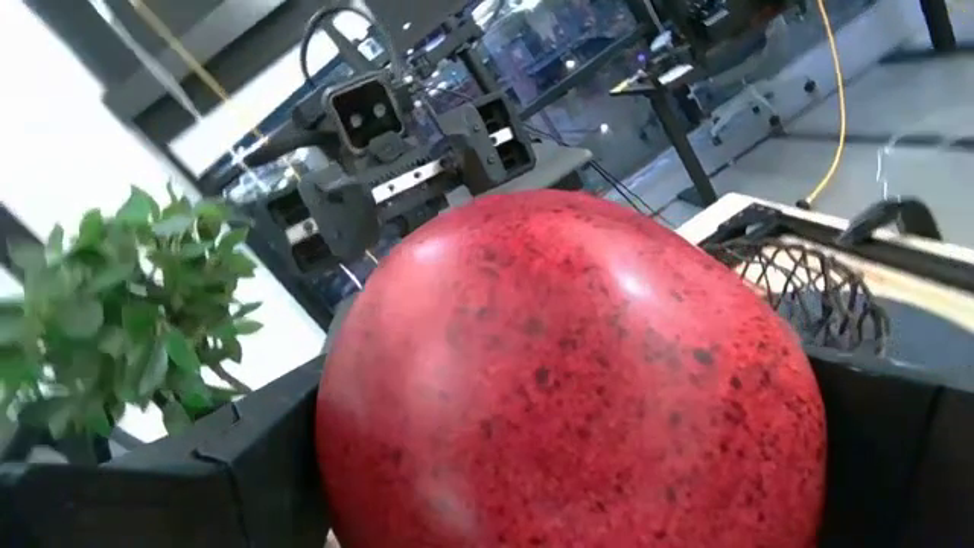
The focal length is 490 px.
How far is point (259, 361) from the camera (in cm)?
328.2
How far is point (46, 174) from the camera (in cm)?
240.1
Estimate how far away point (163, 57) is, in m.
2.904
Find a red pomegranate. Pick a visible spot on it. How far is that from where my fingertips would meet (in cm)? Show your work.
Where the fingertips would meet: at (543, 357), depth ≈ 10.9 cm
Red pomegranate: at (571, 373), depth ≈ 6.3 cm
Forward = object depth − fingertip depth = 6.3 − 10.9 = -4.6 cm
Right of the fingertips ≈ -0.1 cm
Down from the fingertips ≈ -0.6 cm
Straight-line distance = √(forward² + right² + down²) = √((-4.6)² + (-0.1)² + (-0.6)²) = 4.6 cm
